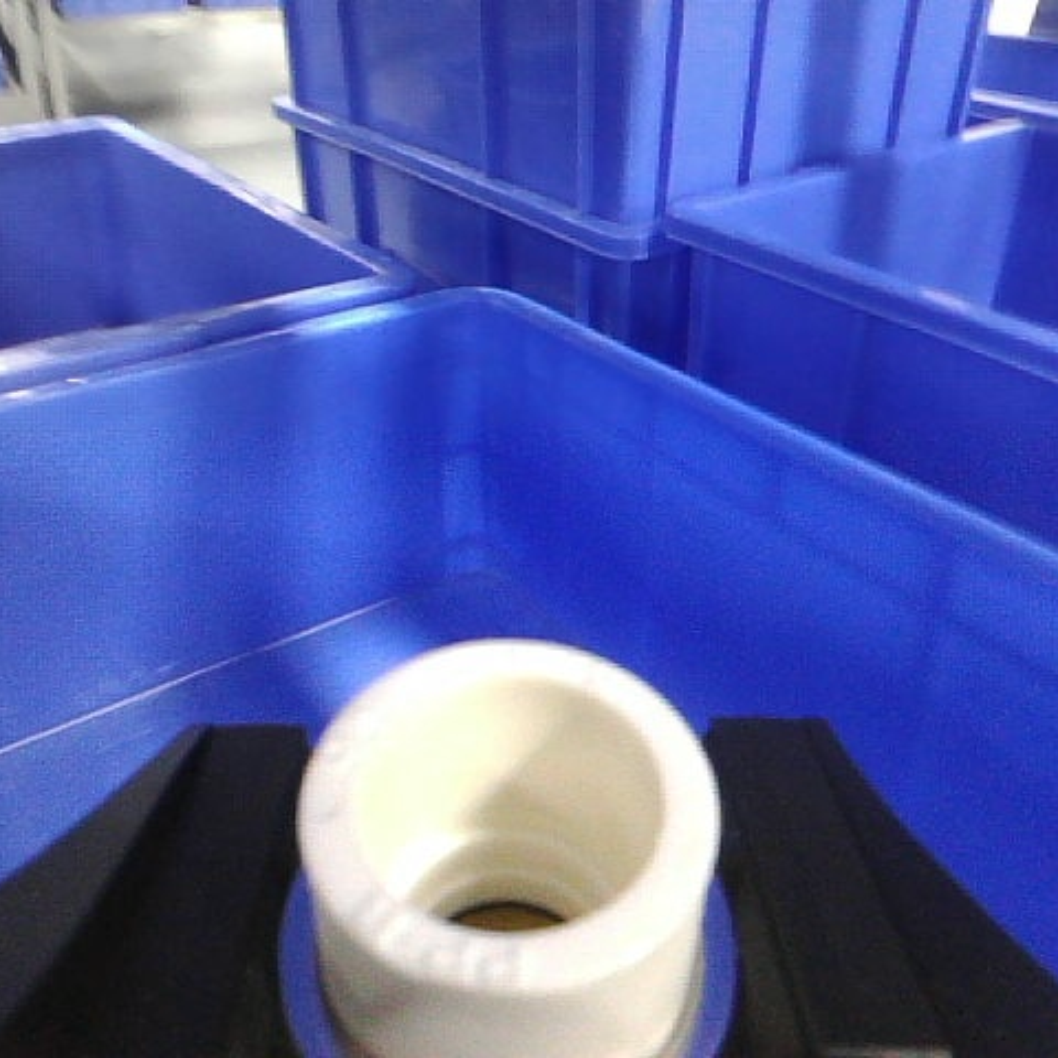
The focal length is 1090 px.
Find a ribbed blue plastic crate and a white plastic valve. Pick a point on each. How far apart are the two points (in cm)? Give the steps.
Ribbed blue plastic crate: at (611, 109), depth ≈ 61.1 cm
White plastic valve: at (508, 776), depth ≈ 10.9 cm
Gap in the image plane ≈ 24.8 cm
Depth gap = 61.1 - 10.9 = 50.2 cm
Straight-line distance = sqrt(gap in the image plane^2 + depth gap^2) = sqrt(24.8^2 + 50.2^2) = 56.0 cm
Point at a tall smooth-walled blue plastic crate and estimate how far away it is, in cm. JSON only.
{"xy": [62, 574], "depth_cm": 45.6}
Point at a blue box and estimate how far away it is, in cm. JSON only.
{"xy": [470, 230], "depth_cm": 74.9}
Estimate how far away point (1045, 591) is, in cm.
31.8
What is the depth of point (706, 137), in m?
0.635
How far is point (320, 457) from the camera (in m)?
0.506
